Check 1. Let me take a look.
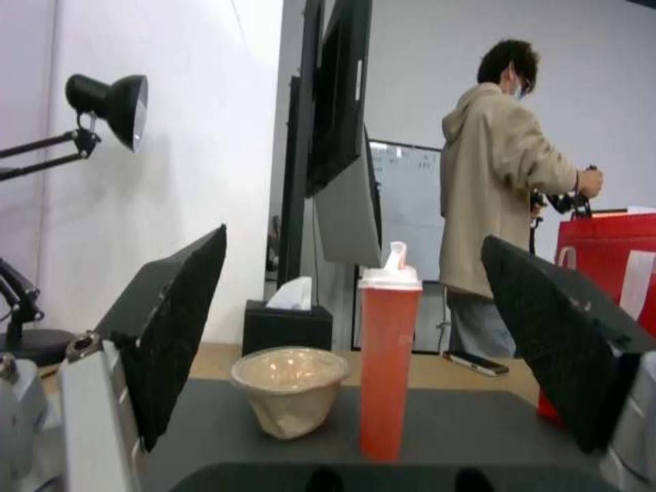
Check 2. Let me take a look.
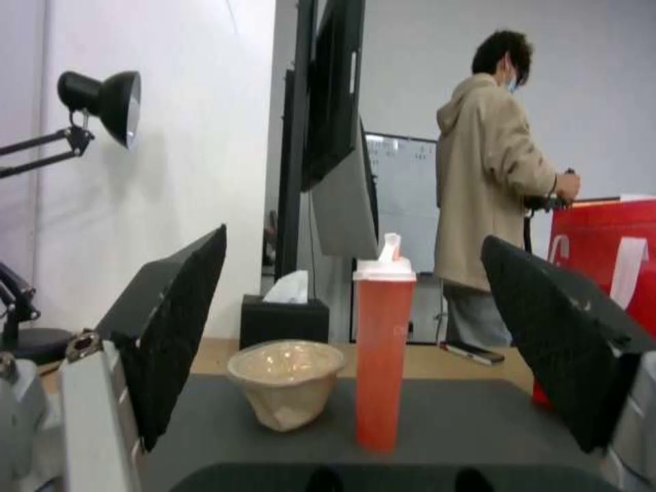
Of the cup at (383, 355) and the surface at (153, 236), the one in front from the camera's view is the cup at (383, 355).
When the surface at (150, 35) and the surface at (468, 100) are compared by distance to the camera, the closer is the surface at (150, 35).
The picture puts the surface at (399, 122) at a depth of 302 cm.
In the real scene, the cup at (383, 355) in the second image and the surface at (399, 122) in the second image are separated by 282 cm, point to point.
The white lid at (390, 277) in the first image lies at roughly 42 cm from the camera.
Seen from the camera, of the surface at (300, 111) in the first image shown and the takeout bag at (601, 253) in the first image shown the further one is the surface at (300, 111) in the first image shown.
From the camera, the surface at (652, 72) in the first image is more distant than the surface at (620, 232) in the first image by 294 cm.
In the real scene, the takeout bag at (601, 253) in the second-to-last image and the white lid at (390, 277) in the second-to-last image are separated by 32 cm, point to point.
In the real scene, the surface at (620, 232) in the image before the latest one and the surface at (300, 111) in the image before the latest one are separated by 80 cm, point to point.
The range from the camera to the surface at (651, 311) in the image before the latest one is 43 cm.
